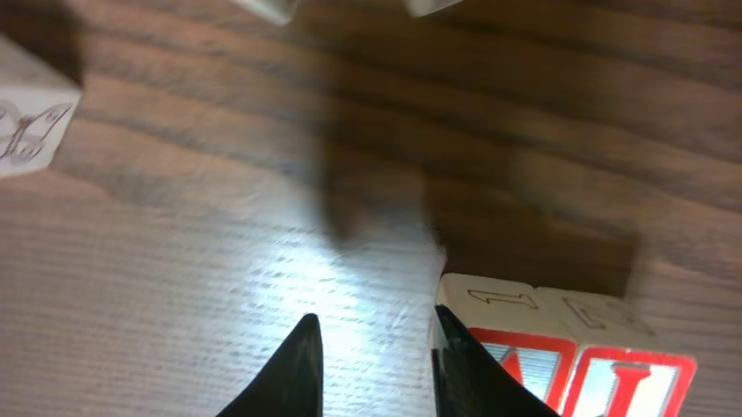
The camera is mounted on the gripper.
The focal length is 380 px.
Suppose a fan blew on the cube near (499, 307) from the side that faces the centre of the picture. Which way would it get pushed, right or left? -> right
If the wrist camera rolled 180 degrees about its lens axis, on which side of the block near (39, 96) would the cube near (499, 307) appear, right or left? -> left
